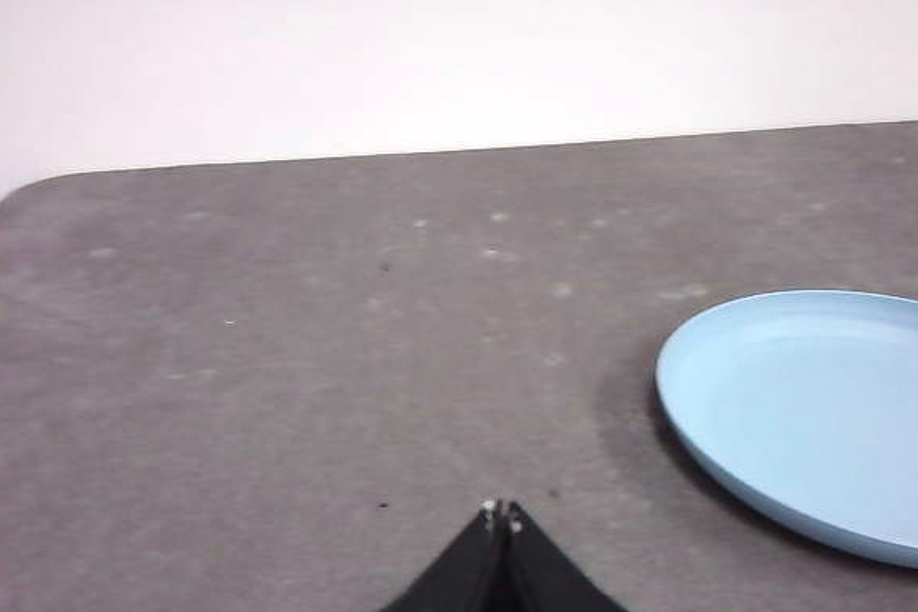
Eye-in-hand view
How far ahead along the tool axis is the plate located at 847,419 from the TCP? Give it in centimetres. 19.8 centimetres
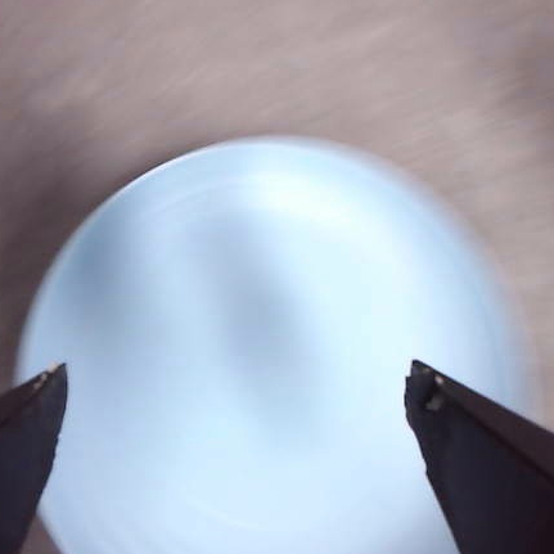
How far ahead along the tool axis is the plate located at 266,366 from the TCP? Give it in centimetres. 10.3 centimetres
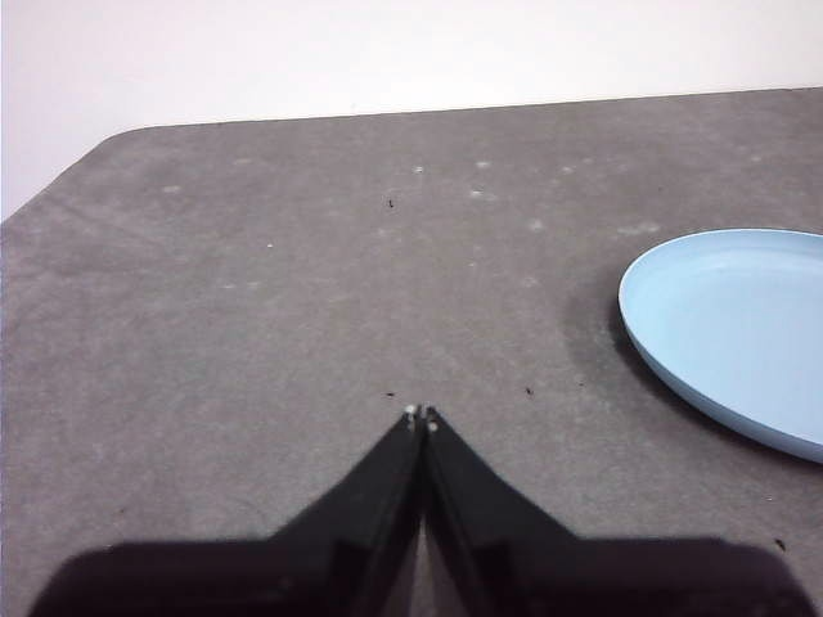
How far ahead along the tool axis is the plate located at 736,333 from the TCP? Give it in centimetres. 19.0 centimetres
